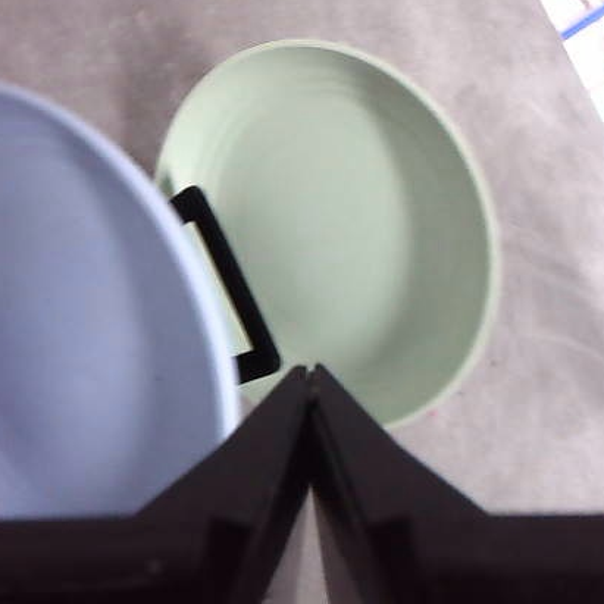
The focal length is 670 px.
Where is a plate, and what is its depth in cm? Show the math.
Position in the image: (337, 177)
Endpoints: (237, 55), (461, 379)
Apparent size = √((461 - 237)² + (379 - 55)²) = 394 px
Real size ≈ 18.5 cm
Depth = focal length · real size / apparent size = 670 · 18.5 / 394 = 31.5 cm
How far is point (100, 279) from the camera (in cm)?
24.6
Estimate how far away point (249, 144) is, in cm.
35.0
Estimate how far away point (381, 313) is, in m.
0.333
